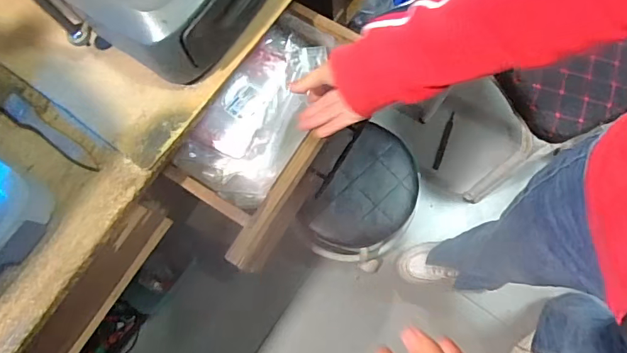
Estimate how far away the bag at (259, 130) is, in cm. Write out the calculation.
Opposite edges: (308, 42), (211, 190)
True size: about 23.0 cm
Apparent size = sqrt((308 - 211)^2 + (190 - 42)^2) = 177 px
Focal length: about 460 px
Depth = focal length * true size / apparent size = 460 * 23.0 / 177 = 59.8 cm
